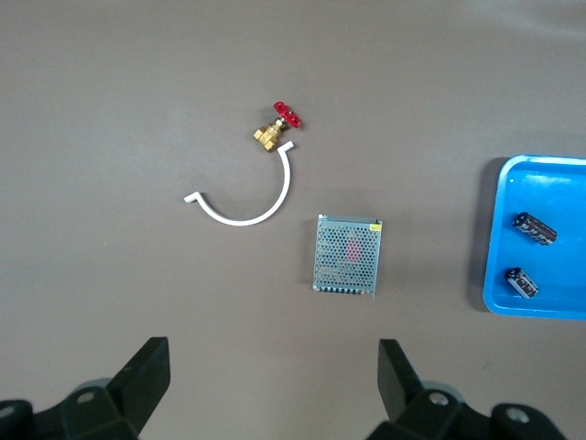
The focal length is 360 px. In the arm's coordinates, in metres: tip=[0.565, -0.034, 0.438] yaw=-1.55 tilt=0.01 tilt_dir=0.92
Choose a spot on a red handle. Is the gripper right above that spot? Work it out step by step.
Red handle: at (284, 110)
Spot straight below the gripper: (292, 239)
Offset right in the image ≈ -0.009 m
Offset up in the image ≈ 0.205 m
Image right, in the arm's axes = (cos(yaw), sin(yaw)) = (cos(-1.55), sin(-1.55)) = (0.021, -1.000)
Image up, in the arm's axes = (-sin(yaw), cos(yaw)) = (1.000, 0.021)
Move = offset right × image right + offset up × image up = -0.009 × (0.021, -1.000) + 0.205 × (1.000, 0.021) = (0.205, 0.013) m
Target = tip + move = (0.565, -0.034) + (0.205, 0.013) = (0.770, -0.021) m
Distance to move = √(0.205² + 0.013²) = 0.205 m
Lined up (within 0.02 m)? 0.205 ≥ 0.02, so no
